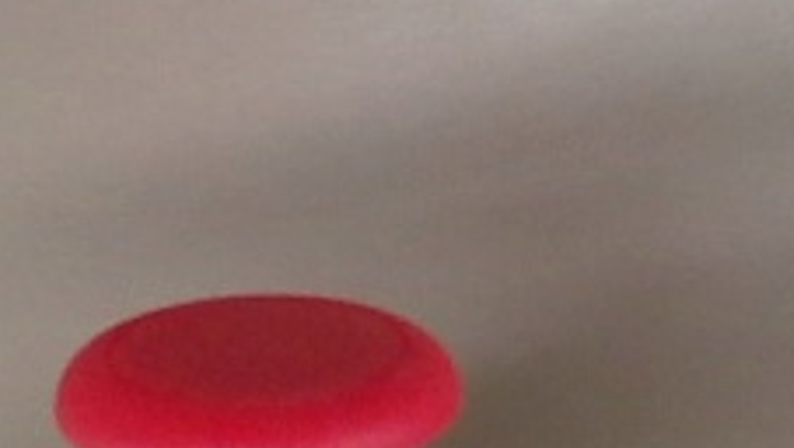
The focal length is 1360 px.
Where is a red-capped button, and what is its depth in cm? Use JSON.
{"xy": [257, 411], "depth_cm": 12.4}
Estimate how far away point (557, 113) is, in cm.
36.3
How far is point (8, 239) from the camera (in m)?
0.393
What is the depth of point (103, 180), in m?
0.385
